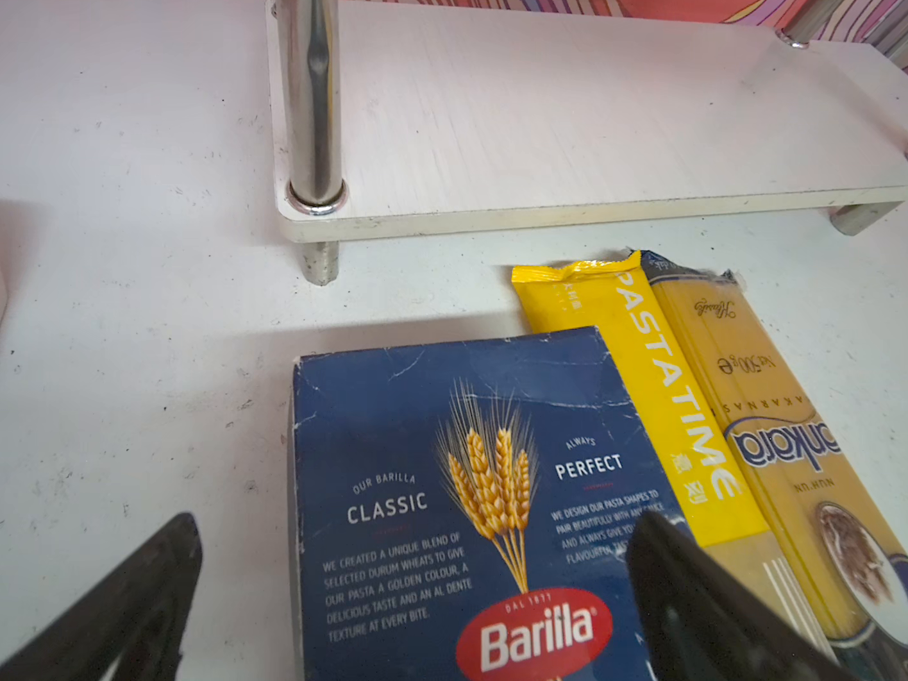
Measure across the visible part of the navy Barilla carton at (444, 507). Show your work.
Physical size ≈ 14.3 cm
Edge pixels: (289, 507), (678, 507)
Apparent size = 678 − 289 = 389 px
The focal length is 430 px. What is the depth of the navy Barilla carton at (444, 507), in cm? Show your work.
Distance from the camera = focal length × physical size ÷ apparent size = 430 × 14.3 ÷ 389 = 15.8 cm
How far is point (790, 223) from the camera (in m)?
0.372
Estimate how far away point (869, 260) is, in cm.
36.4
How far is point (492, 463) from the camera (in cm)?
16.1
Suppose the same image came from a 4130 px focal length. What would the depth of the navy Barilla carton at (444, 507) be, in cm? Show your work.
Distance from the camera = focal length × physical size ÷ apparent size = 4130 × 14.3 ÷ 389 = 151.8 cm
